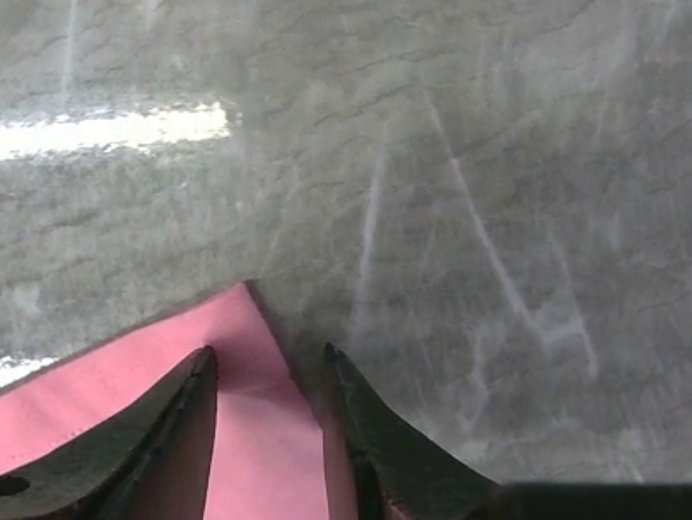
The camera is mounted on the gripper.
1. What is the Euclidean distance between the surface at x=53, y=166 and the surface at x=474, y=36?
roughly 9 centimetres
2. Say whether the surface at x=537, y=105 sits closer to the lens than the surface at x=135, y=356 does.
yes
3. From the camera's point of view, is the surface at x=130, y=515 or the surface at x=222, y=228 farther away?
the surface at x=222, y=228
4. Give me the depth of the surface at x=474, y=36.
roughly 13 centimetres
